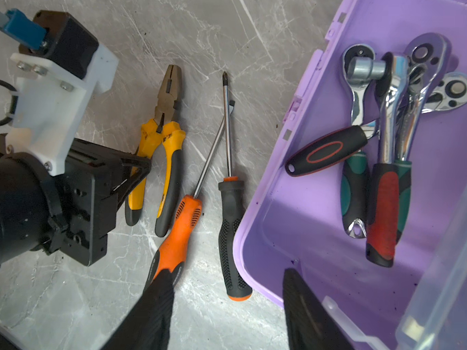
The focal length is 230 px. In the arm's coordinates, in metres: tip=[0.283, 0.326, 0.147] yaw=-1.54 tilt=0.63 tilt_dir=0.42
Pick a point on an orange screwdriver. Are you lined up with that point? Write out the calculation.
Orange screwdriver: pixel (181, 234)
Spot straight below the gripper: (249, 240)
Error right in the picture: about -0.074 m
Error up in the picture: about -0.012 m, ignoring height (the point only appears above the landing spot because of the viewpoint)
Picture right, in the arm's axes = (cos(yaw), sin(yaw)) = (cos(-1.54), sin(-1.54)) = (0.031, -1.000)
Picture up, in the arm's axes = (-sin(yaw), cos(yaw)) = (1.000, 0.031)
Move = error right * picture right + error up * picture up = -0.074 * (0.031, -1.000) + (-0.012) * (1.000, 0.031) = (-0.014, 0.074) m
New position = tip + move = (0.283, 0.326) + (-0.014, 0.074) = (0.269, 0.400) m
Length of the move = sqrt((-0.014)^2 + 0.074^2) = 0.075 m
Lined up (within 0.02 m)? 0.075 >= 0.02, so no
